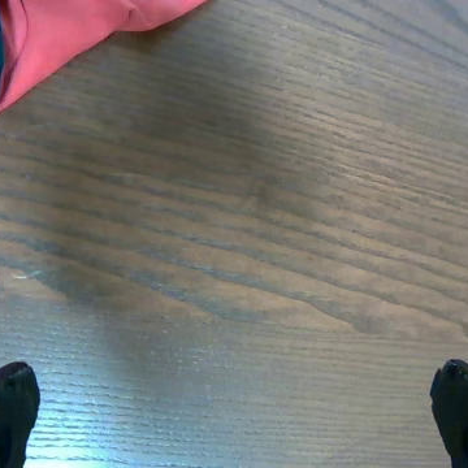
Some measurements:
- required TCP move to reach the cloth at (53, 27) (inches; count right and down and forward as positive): (-3.6, -2.9, 6.5)
